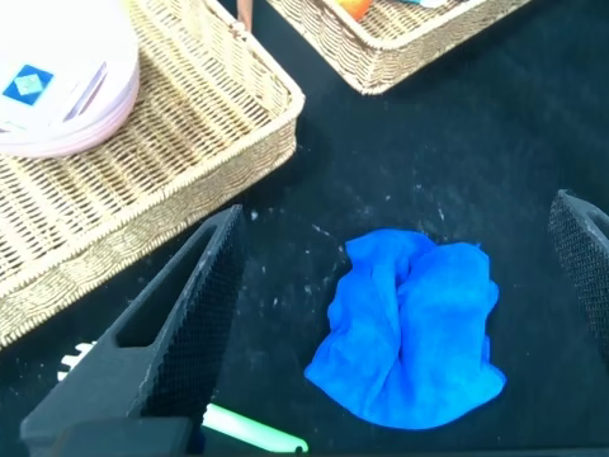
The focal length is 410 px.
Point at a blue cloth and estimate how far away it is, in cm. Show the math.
Location: (402, 368)
Endpoints: (394, 426), (434, 244)
Size in the image = √((434 − 394)² + (426 − 244)²) = 186 px
Real size ≈ 14.3 cm
Depth = focal length × real size / size in the image = 410 × 14.3 / 186 = 31.5 cm
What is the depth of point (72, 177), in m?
0.331
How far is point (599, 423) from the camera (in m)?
0.352
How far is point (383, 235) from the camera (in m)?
0.355
